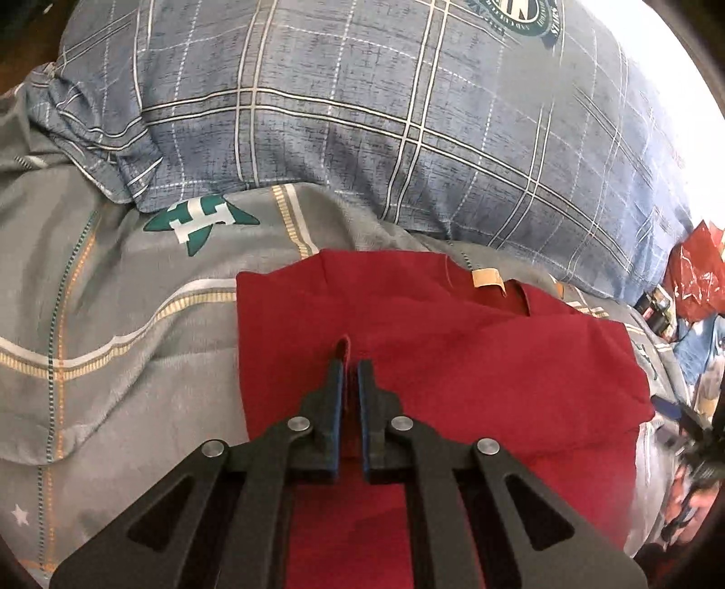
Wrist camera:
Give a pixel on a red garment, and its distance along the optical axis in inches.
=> [453, 363], 5.8 inches
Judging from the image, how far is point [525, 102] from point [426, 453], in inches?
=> 13.0 inches.
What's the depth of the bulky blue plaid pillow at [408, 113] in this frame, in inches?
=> 8.0 inches.
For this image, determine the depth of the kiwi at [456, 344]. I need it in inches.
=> Not in frame.
